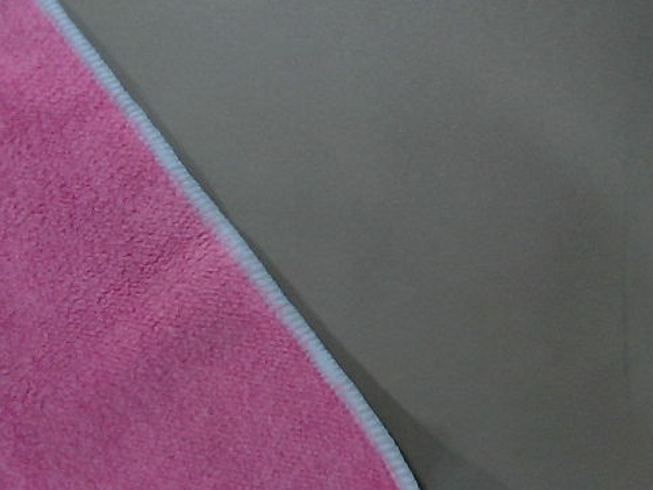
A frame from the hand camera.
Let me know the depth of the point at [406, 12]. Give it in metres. 0.195 metres
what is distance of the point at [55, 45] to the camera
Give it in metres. 0.221 metres
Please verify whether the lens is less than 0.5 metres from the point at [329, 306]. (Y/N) Y
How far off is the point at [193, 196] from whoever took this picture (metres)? 0.209 metres
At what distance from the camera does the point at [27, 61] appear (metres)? 0.223 metres
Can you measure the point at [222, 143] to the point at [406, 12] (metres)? 0.071 metres
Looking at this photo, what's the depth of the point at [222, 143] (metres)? 0.208 metres
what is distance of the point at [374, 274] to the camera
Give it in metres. 0.198 metres
